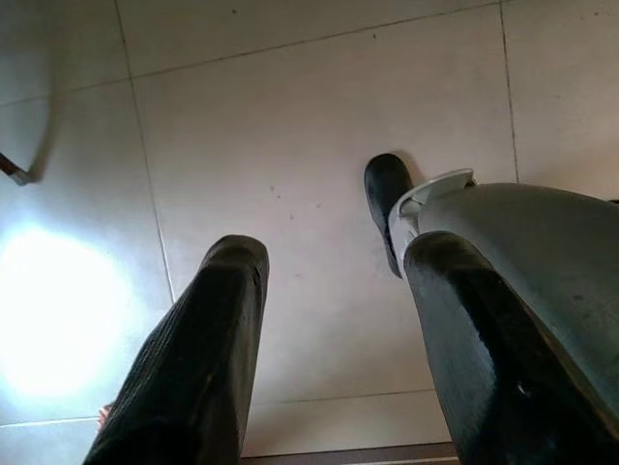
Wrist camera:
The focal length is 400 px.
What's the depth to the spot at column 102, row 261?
The camera is 67.5 cm from the spot at column 102, row 261.
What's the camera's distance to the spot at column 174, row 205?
The spot at column 174, row 205 sits about 65.1 cm away.
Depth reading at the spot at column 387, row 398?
65.8 cm from the camera.
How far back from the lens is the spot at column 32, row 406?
It's about 72.4 cm away.
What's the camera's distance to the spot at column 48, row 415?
That's 72.3 cm.
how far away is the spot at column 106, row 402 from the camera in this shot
Close to 71.0 cm.
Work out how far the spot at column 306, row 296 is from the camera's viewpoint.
Around 65.0 cm.
